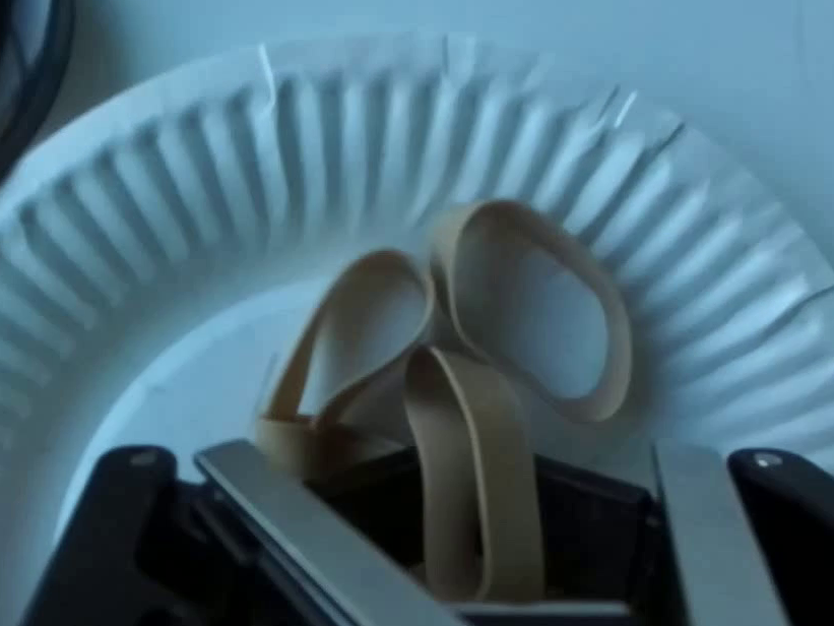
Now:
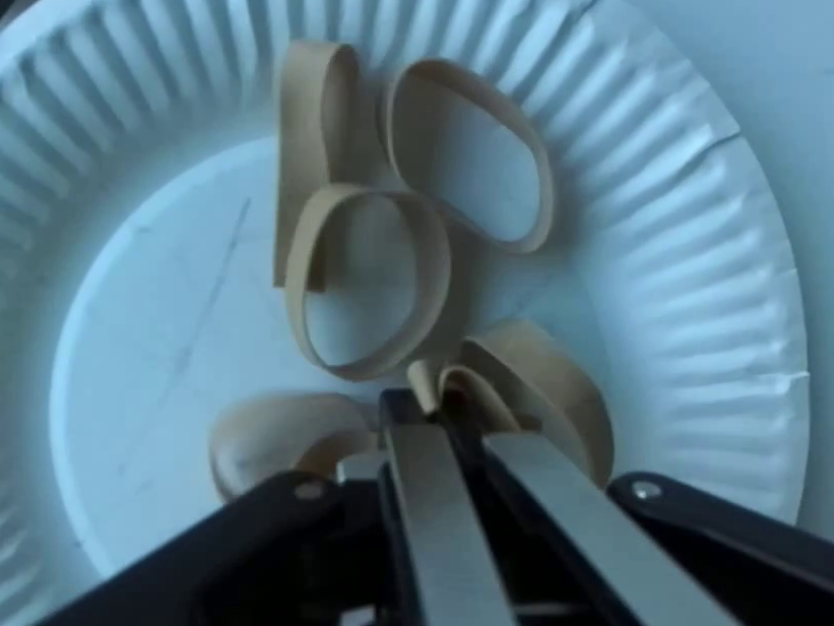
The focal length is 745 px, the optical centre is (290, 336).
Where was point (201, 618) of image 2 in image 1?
on the gripper
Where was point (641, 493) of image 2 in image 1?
on the gripper
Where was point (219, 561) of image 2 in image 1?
on the gripper
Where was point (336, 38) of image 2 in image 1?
[378, 179]
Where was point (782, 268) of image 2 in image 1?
out of view
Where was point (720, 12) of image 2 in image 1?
[807, 142]
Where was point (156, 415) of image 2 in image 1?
hidden
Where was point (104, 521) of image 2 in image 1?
out of view
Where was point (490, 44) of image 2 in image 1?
[553, 184]
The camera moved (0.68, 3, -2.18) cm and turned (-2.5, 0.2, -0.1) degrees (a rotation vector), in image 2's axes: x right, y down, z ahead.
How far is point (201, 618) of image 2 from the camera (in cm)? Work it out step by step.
Same point in image 1: it moves with the camera, so can't triangulate
Depth by eye ≈ 8.8 cm
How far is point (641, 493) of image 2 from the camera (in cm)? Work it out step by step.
Same point in image 1: it moves with the camera, so can't triangulate
Depth by eye ≈ 12.1 cm
